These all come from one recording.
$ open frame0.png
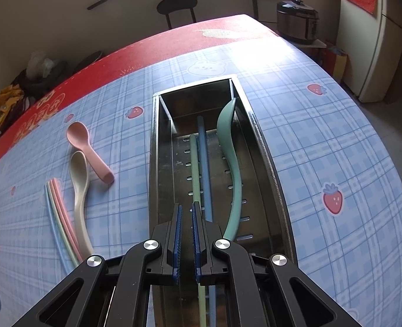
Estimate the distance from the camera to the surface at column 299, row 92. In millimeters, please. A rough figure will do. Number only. 208
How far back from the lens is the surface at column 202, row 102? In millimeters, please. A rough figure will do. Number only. 204
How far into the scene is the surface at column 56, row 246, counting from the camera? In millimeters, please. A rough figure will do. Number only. 162
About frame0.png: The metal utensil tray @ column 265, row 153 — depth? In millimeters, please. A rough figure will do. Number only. 131
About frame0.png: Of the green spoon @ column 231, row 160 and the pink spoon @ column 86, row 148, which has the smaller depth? green spoon
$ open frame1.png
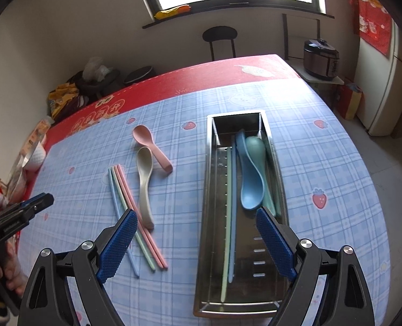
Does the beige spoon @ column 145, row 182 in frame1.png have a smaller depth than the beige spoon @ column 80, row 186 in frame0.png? no
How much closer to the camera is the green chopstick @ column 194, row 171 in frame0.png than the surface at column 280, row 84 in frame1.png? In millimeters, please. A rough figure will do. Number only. 178
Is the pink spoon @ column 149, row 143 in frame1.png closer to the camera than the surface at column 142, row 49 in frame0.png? yes
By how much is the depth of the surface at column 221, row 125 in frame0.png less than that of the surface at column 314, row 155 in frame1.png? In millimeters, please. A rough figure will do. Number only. 58
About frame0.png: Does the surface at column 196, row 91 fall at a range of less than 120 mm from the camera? no
